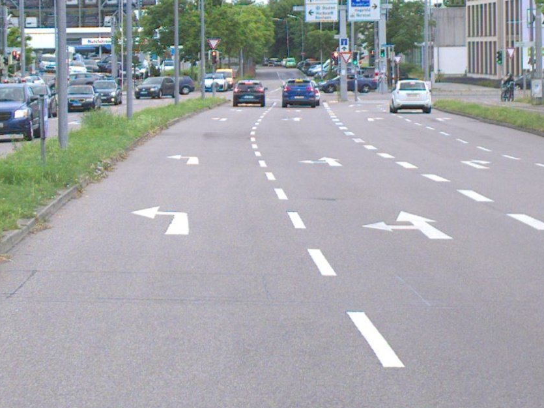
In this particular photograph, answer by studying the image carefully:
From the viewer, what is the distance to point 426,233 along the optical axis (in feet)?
79.7

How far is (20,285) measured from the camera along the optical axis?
17.1 m

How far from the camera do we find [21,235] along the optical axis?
20907mm

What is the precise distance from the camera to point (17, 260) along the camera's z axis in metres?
19.2

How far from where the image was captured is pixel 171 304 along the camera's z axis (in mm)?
15875

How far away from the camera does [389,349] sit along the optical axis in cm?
1347

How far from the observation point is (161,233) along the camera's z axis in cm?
2330
